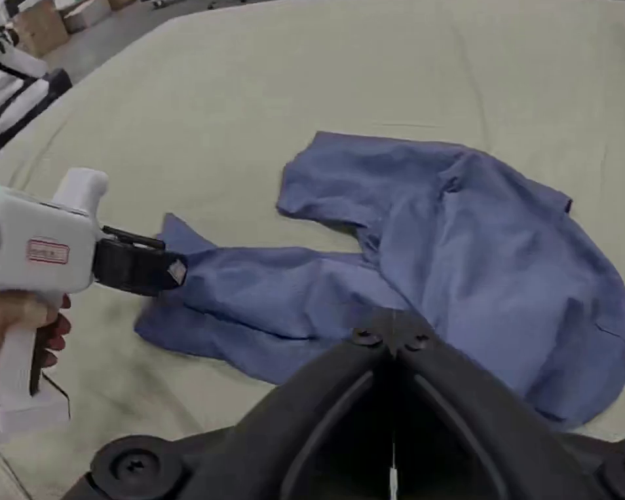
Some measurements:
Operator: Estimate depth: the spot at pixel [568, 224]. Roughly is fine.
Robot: 32 centimetres.
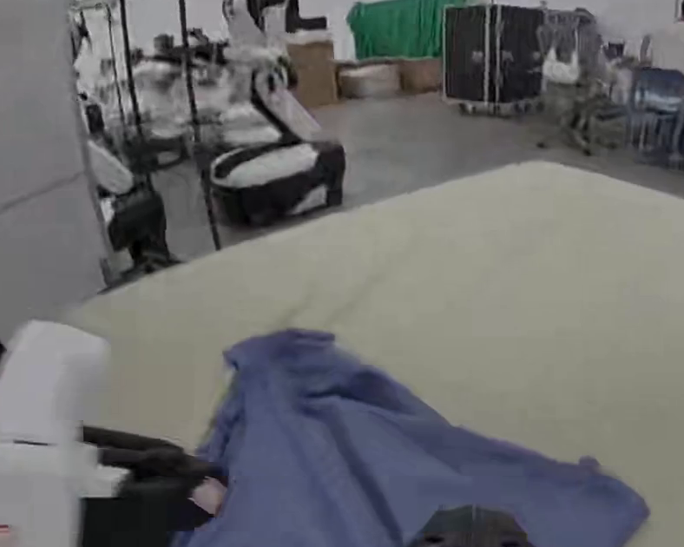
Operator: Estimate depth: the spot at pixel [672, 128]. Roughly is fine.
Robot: 288 centimetres.
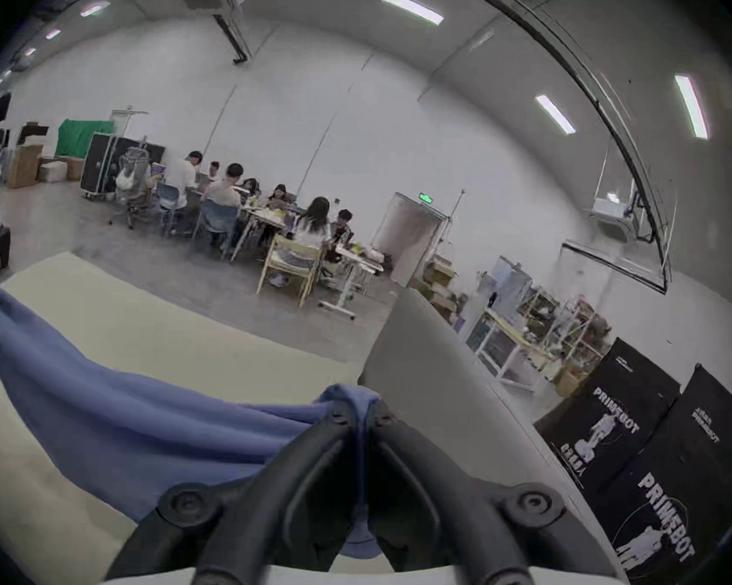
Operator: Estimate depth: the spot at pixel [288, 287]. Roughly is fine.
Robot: 322 centimetres.
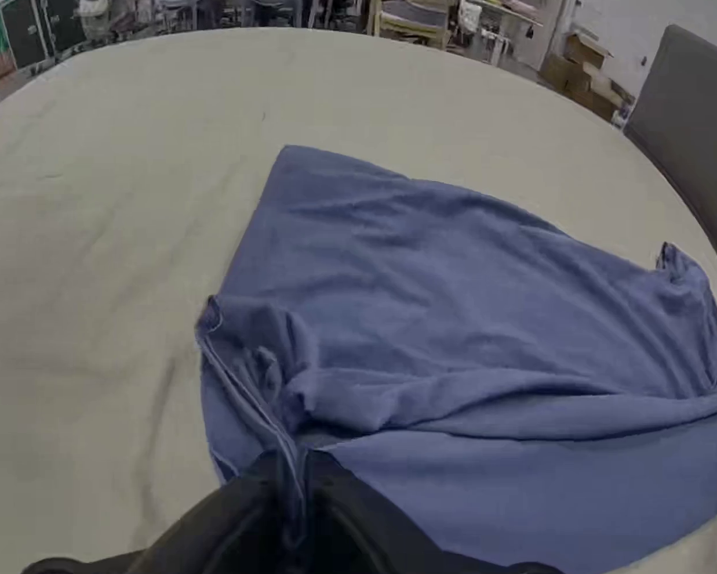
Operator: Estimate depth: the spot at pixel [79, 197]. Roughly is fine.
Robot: 23 centimetres.
